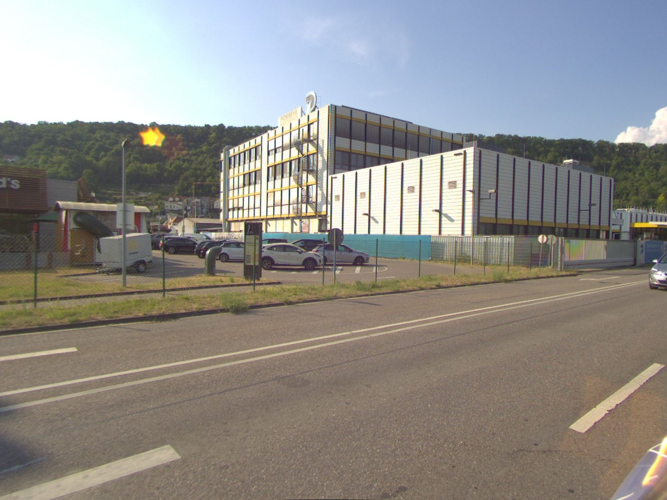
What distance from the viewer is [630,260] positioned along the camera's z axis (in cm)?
3344

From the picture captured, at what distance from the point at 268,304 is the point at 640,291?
12.5 m

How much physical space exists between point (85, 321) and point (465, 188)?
32085mm

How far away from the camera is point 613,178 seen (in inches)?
1910

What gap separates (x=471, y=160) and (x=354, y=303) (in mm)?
27692

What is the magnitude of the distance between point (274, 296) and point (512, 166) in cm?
3277

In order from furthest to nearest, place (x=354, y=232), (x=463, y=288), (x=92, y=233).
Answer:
(x=354, y=232), (x=92, y=233), (x=463, y=288)

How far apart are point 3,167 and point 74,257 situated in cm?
1068

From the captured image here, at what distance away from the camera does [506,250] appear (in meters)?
27.6

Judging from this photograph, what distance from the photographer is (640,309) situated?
9.97m

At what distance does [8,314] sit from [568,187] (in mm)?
47122

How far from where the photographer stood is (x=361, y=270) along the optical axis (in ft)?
78.8

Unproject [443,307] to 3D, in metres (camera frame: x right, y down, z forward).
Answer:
(2.60, 1.32, 9.83)

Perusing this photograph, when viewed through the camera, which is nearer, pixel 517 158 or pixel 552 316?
pixel 552 316

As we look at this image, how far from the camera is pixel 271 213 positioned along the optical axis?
65384mm

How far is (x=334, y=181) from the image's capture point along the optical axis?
50965 millimetres

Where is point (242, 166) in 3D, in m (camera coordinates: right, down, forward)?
(-16.59, -14.71, 75.20)

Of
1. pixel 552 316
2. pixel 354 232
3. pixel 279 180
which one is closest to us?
pixel 552 316

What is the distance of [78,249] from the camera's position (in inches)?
876

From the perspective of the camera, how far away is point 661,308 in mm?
10103

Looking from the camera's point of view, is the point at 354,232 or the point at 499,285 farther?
the point at 354,232

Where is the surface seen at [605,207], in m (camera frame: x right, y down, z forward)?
(31.28, -4.71, 47.75)

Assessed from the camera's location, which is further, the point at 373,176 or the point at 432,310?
the point at 373,176
